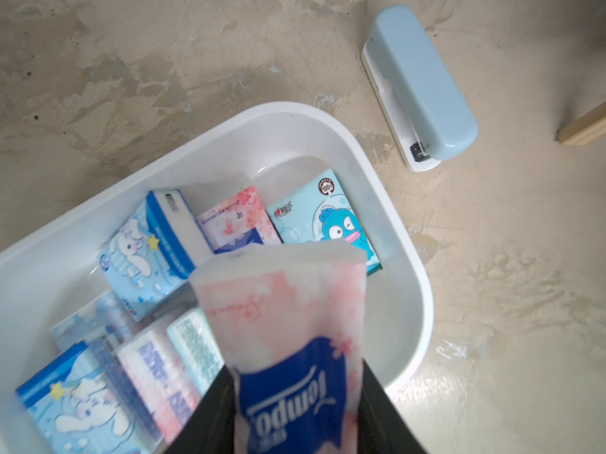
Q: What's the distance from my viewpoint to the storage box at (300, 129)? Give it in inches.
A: 5.8in
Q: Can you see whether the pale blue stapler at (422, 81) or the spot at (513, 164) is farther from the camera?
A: the spot at (513, 164)
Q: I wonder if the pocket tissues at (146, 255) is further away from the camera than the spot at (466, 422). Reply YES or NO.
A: NO
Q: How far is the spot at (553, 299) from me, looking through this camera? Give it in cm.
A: 20.3cm
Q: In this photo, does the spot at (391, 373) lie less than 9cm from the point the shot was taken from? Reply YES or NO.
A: NO
